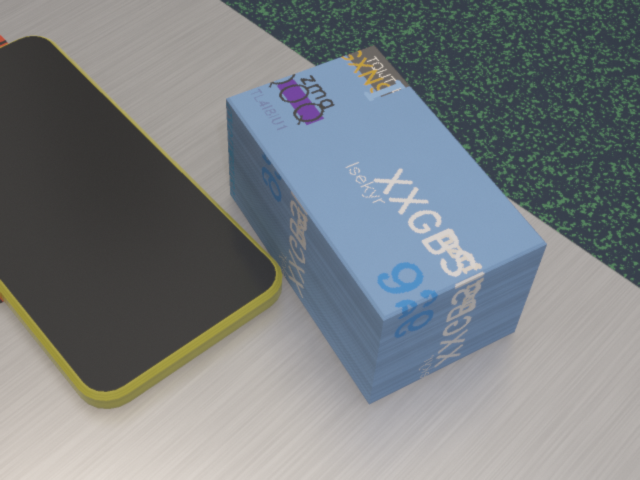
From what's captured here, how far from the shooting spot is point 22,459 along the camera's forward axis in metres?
0.277

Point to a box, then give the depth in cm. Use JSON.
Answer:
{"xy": [379, 220], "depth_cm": 27.4}

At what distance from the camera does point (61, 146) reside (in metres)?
0.337

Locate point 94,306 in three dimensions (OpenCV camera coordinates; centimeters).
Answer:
(-6.8, 2.0, 29.8)

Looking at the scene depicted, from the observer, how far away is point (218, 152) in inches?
13.78

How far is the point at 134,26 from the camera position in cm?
38.9

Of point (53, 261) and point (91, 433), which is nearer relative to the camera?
point (91, 433)

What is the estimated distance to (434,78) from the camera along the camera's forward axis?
1.362 metres

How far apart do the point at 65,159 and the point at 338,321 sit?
0.114 m

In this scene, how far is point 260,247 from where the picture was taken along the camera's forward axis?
12.40 inches

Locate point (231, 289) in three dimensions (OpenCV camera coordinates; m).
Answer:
(-0.027, 0.015, 0.304)

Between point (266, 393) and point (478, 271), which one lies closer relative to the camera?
point (478, 271)

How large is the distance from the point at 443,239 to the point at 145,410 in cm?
9.9

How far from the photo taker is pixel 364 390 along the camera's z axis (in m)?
0.290

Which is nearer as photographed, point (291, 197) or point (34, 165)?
point (291, 197)

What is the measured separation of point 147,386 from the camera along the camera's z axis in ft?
0.943

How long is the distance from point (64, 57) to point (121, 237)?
3.46 inches
